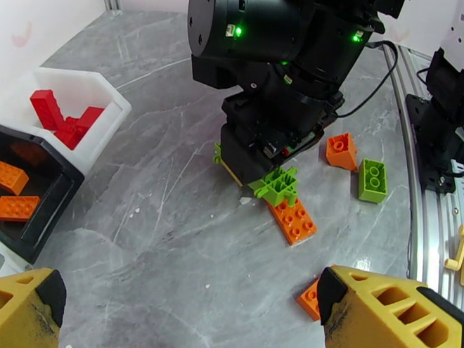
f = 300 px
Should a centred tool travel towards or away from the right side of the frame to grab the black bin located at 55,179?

away from

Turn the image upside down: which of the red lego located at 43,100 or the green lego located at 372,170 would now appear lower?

the red lego

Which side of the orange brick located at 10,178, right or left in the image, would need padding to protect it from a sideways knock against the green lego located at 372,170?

right

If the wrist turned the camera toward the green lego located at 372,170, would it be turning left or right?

right

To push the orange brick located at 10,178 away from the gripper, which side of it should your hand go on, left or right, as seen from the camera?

right

